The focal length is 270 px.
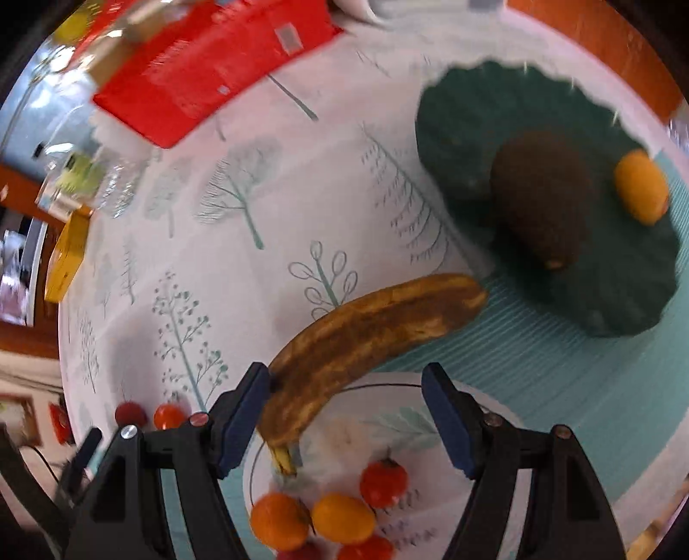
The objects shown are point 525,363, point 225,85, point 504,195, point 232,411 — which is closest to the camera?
point 232,411

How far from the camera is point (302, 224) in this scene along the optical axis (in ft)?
0.56

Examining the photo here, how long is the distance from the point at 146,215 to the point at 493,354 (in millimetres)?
357

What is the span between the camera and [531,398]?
115 millimetres

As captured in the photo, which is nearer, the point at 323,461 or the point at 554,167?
the point at 554,167

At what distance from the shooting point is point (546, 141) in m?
0.08

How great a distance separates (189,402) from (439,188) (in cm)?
22.6

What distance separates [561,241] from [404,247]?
0.294ft

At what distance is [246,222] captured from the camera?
0.605ft

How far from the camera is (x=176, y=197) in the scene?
0.720 ft

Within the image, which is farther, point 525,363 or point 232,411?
point 525,363

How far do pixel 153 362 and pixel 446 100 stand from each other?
1.048ft

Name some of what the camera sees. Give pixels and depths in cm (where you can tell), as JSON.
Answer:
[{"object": "green plate", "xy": [495, 108], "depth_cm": 14.1}, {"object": "orange", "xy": [642, 192]}, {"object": "avocado", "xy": [543, 198], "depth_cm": 8.6}, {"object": "brown-spotted banana", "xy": [370, 332], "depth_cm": 11.5}]

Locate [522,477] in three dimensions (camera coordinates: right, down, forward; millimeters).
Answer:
(108, 111, 104)

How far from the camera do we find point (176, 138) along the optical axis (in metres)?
0.24

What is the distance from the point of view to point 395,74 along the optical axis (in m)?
0.18

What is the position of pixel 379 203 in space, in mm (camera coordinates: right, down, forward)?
(22, -59, 161)

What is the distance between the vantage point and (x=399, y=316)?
0.374ft
